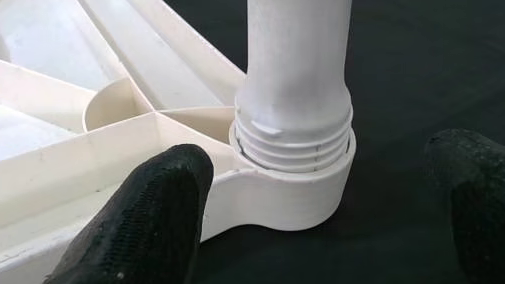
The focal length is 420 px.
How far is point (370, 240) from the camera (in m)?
0.212
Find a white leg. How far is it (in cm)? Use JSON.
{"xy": [293, 122], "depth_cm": 16.7}
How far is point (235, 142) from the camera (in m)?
0.189
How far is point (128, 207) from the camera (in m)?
0.070
